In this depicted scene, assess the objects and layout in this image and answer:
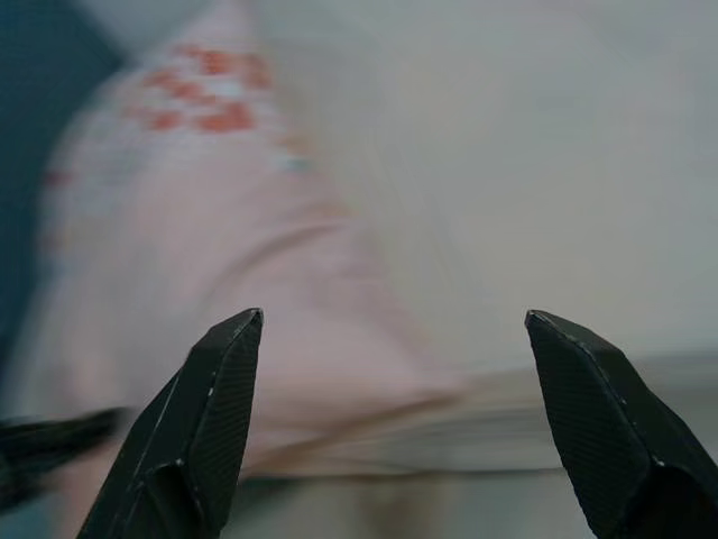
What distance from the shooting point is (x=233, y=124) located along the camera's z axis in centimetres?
48.5

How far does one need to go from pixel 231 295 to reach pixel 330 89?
526 millimetres

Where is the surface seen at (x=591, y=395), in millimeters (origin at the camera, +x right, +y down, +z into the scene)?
(42, 24, 81)

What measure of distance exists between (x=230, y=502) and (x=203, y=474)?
0.01m

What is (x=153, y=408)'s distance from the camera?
75 mm

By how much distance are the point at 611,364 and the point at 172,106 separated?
0.55 meters

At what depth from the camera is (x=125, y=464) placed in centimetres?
6.7

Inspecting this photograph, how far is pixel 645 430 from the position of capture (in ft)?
0.23

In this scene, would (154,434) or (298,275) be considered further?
(298,275)

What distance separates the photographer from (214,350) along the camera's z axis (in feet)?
0.29

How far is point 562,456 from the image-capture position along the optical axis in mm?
94

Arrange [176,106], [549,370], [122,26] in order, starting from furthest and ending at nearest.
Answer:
[122,26]
[176,106]
[549,370]

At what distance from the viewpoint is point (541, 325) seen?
0.11 metres

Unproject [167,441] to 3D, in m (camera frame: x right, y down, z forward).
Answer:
(-0.029, 0.027, 0.070)

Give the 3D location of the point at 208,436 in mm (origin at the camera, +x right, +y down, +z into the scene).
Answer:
(-25, 29, 75)

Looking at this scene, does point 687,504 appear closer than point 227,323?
Yes

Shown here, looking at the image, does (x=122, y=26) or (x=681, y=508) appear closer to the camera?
(x=681, y=508)

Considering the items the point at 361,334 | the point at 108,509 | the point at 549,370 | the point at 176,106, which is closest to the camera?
the point at 108,509

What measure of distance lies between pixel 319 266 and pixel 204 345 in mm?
275

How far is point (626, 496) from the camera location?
0.236 feet

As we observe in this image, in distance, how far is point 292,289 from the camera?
0.35 m

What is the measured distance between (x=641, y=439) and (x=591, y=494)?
20 mm
